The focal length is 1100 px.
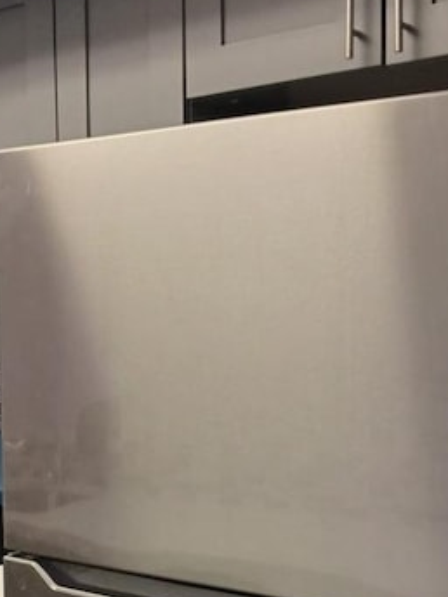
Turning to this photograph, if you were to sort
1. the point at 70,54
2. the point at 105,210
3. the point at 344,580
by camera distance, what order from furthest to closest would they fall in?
the point at 70,54 → the point at 105,210 → the point at 344,580

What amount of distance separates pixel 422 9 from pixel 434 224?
1.93ft

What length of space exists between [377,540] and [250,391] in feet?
0.72

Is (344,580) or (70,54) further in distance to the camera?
(70,54)

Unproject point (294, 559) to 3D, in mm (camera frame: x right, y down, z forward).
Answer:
(78, 289, 1196)

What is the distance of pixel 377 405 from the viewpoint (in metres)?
1.14

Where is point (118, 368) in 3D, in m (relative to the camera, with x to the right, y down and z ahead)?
(-0.13, 0.09, 1.35)

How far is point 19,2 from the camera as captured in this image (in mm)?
2113

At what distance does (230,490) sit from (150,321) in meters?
0.23

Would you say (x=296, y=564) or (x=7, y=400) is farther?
(x=7, y=400)

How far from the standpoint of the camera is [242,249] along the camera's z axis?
48.9 inches

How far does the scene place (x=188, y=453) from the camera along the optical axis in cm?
128

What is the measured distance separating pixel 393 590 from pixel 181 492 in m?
0.29

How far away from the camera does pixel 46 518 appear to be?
4.69ft

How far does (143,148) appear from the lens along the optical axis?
1.33 metres

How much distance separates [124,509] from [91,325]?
0.77ft

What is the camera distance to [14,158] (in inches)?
57.6

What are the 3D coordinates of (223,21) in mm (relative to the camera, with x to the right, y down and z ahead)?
(-3, -433, 1816)

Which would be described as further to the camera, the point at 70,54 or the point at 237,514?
the point at 70,54

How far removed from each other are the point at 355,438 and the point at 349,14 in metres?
0.74

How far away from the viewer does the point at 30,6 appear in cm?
209

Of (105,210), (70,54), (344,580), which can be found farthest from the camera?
(70,54)

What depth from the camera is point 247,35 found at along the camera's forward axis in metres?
1.78
